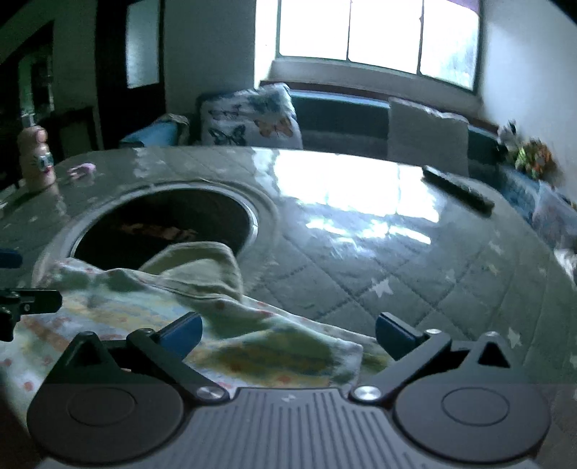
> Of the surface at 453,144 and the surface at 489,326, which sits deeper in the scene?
The surface at 453,144
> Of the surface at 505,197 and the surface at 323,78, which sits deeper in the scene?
The surface at 323,78
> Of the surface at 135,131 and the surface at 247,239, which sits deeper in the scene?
The surface at 135,131
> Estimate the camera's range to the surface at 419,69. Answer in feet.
6.5 feet
